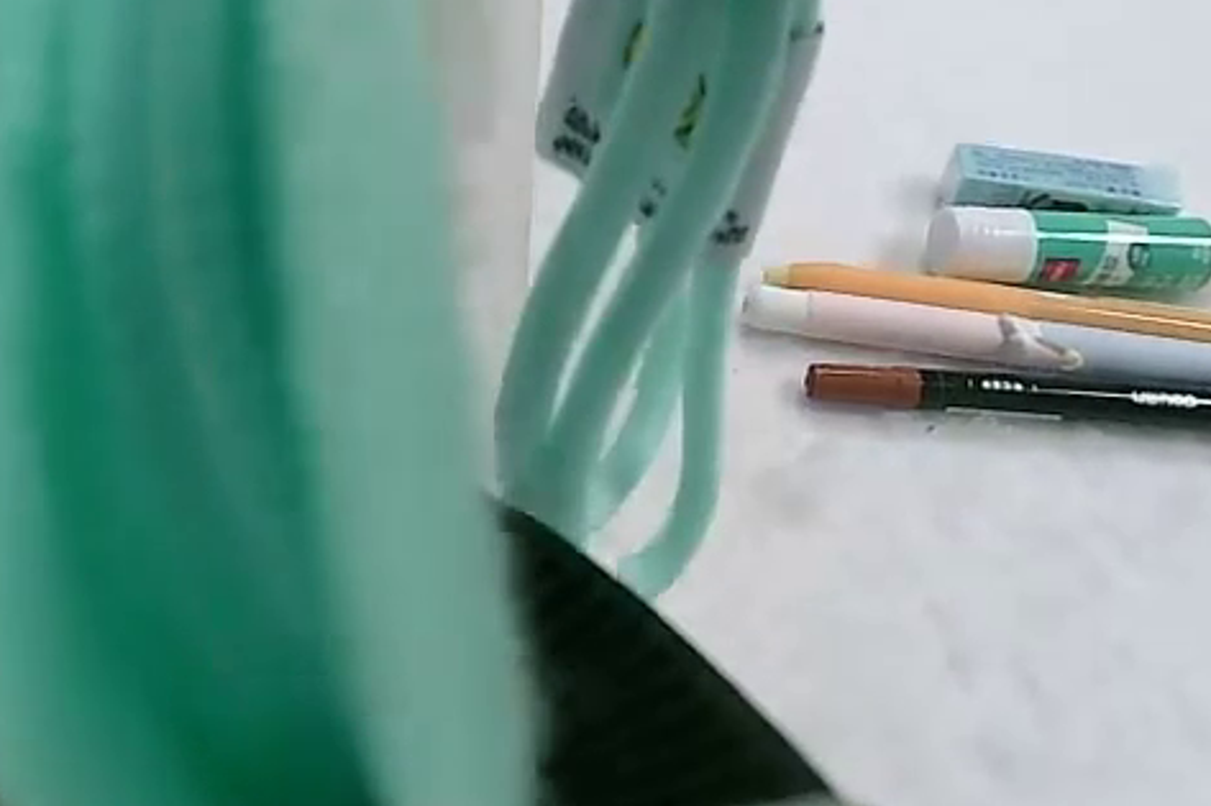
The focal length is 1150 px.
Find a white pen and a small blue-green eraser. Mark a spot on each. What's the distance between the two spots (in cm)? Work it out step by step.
White pen: pixel (874, 323), depth ≈ 28.9 cm
Small blue-green eraser: pixel (1056, 180), depth ≈ 31.7 cm
Offset in the image plane ≈ 7.0 cm
Depth offset = 31.7 - 28.9 = 2.8 cm
Total distance = sqrt(offset in the image plane^2 + depth offset^2) = sqrt(7.0^2 + 2.8^2) = 7.5 cm
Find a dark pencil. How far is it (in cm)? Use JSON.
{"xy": [1071, 395], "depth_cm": 27.3}
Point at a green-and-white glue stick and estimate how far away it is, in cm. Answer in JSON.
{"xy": [1084, 252], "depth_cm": 29.7}
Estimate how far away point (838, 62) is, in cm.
37.6
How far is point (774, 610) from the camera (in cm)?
24.7
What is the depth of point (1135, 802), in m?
0.219
